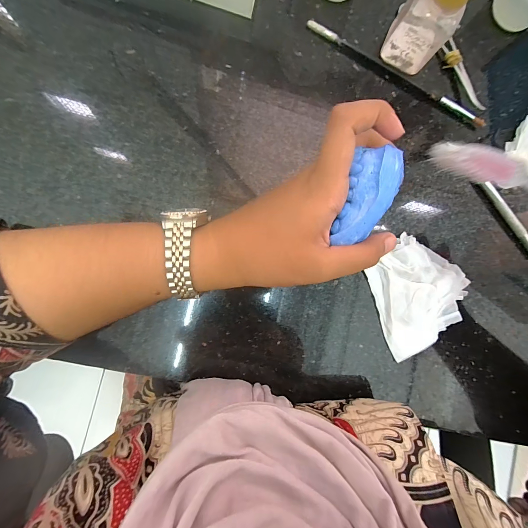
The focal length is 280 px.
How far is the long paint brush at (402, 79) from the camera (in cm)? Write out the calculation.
Opposite edges: (305, 25), (482, 127)
Real size across the view ≈ 19.1 cm
Size in pixels = √((482 − 305)² + (127 − 25)²) = 204 px
Depth = focal length × real size / size in pixels = 280 × 19.1 / 204 = 26.2 cm
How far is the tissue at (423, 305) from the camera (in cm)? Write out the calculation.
Opposite edges: (385, 341), (465, 274)
Real size across the view ≈ 9.3 cm
Size in pixels = √((465 − 385)² + (341 − 274)²) = 104 px
Depth = focal length × real size / size in pixels = 280 × 9.3 / 104 = 25.0 cm
